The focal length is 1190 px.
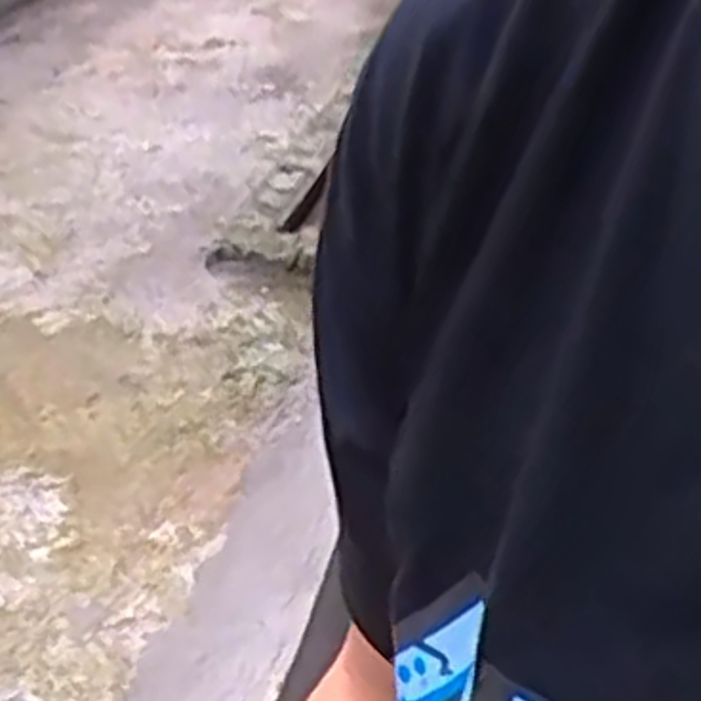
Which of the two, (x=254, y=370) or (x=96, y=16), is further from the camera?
(x=96, y=16)

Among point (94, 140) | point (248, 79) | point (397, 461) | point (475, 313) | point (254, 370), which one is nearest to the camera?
point (475, 313)

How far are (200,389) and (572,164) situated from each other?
4.498 ft

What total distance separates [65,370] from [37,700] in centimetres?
61.8

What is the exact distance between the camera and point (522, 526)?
0.240 m

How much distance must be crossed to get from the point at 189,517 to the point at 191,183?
93.3 centimetres

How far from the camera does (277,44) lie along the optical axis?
2.826 m

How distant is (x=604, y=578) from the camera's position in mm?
229

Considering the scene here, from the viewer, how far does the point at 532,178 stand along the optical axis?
24.8 centimetres

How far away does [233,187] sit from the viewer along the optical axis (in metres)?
2.070

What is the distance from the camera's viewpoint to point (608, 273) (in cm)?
23.0

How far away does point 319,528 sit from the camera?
4.296 feet

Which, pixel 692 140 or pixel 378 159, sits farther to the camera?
pixel 378 159

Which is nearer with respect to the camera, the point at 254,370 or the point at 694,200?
the point at 694,200

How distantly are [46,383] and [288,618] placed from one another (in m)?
0.559

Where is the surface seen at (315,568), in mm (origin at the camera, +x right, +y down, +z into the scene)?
(-37, 232, 1255)

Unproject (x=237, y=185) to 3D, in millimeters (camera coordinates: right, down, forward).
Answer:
(-197, -285, 2070)

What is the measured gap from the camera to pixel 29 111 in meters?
2.371

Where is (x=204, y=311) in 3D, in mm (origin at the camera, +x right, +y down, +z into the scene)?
(-218, -59, 1775)

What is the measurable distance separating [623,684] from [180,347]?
149.5cm

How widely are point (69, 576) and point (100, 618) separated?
0.287 feet

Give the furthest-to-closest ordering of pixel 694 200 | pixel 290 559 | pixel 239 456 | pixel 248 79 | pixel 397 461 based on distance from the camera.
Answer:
pixel 248 79 > pixel 239 456 > pixel 290 559 > pixel 397 461 > pixel 694 200

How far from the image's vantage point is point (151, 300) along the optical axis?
1.800 meters
